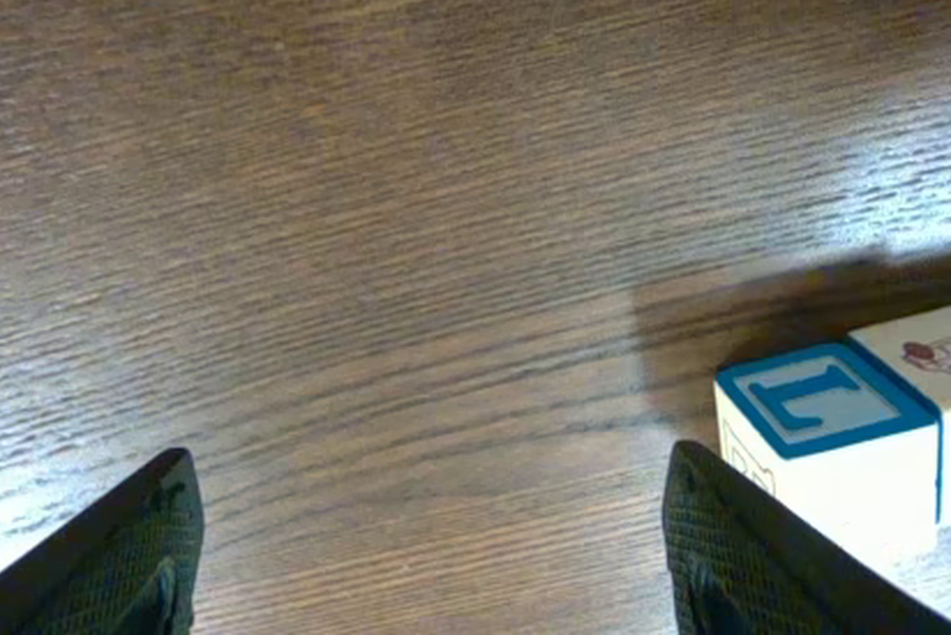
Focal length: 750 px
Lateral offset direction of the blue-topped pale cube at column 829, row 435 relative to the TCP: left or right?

Right

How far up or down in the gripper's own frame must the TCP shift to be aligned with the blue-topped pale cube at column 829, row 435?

0.9 in down

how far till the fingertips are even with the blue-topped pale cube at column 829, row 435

1.4 in

